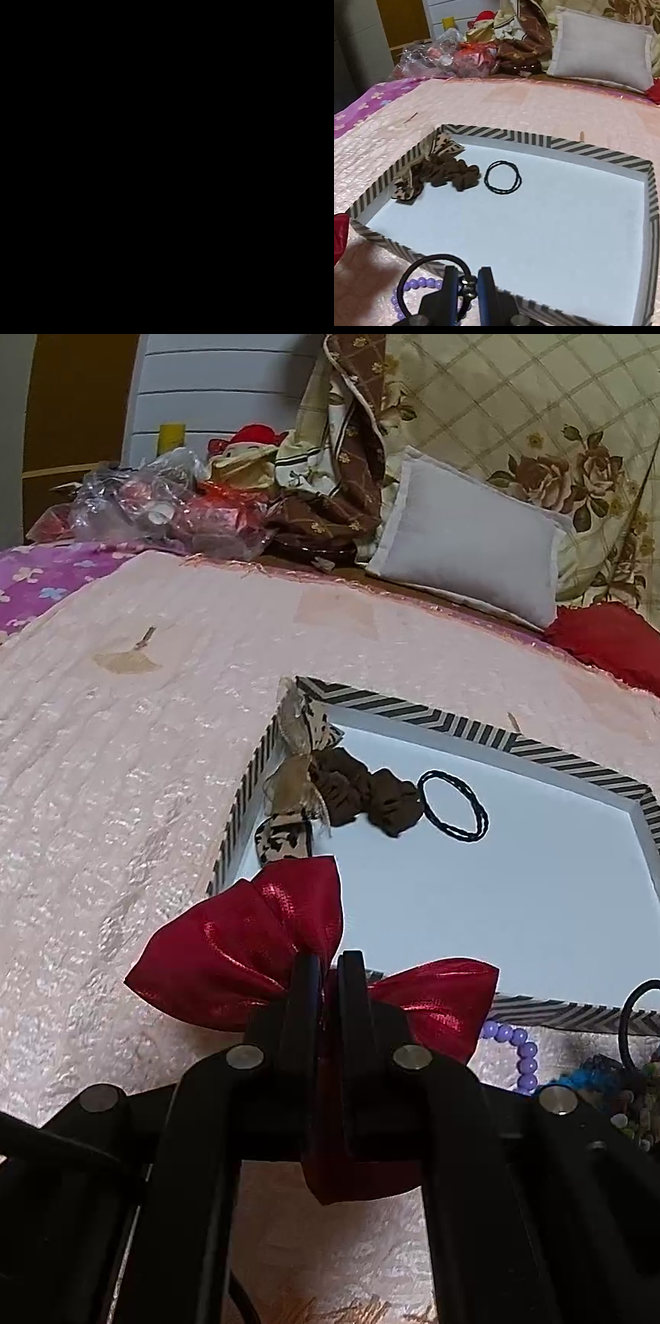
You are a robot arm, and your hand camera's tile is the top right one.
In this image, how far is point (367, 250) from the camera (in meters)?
0.239

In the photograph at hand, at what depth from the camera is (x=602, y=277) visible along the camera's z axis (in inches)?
7.62

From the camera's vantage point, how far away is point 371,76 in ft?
5.137

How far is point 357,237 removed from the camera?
25.6cm

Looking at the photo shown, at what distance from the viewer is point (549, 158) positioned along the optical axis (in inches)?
13.68

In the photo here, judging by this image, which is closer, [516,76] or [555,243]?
[555,243]

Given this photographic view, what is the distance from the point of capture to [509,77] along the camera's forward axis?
89.4cm

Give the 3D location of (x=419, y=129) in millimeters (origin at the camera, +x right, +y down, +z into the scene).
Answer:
(-162, -74, 492)

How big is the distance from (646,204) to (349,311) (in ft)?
1.153

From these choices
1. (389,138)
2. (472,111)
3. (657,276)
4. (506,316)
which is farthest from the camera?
(472,111)

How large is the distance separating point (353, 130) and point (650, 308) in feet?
2.186

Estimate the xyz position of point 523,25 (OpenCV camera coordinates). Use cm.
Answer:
(12.5, -57.6, 89.0)

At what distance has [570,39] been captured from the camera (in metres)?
0.862

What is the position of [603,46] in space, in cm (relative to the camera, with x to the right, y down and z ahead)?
(41.9, -46.3, 79.8)

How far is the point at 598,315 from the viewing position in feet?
0.537

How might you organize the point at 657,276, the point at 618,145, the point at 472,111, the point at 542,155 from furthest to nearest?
the point at 472,111, the point at 618,145, the point at 542,155, the point at 657,276

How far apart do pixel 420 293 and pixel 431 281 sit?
1.6 centimetres

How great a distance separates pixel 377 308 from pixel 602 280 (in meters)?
0.217

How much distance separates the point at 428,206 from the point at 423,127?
0.254m

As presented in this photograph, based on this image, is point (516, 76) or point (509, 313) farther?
point (516, 76)

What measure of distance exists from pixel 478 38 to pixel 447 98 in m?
0.553

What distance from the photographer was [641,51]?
767 millimetres

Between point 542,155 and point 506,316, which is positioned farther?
point 542,155
